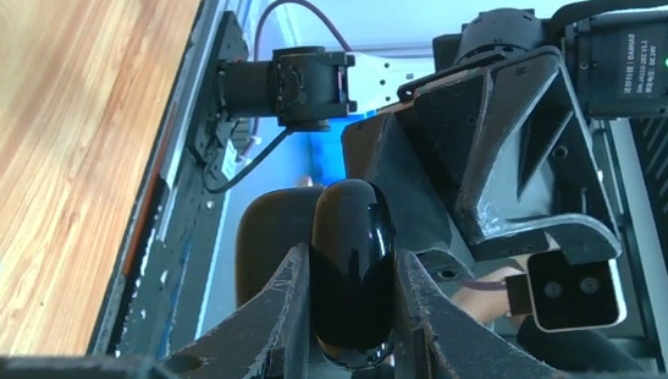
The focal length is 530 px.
Prompt: Is the glossy black charging case at x=352, y=285 nearer to the point the photo was taken from than point x=247, y=114?
A. Yes
B. No
Response: A

Prompt: I'm trying to tell which is farther from the camera, point x=541, y=219 or point x=635, y=148.
A. point x=541, y=219
B. point x=635, y=148
Response: B

Prompt: Calculate the distance from point x=563, y=98 to the glossy black charging case at x=352, y=285.
A. 24 cm
B. 12 cm
Response: B

Prompt: please estimate depth for point x=563, y=98
A. 19 cm
B. 12 cm
Response: A

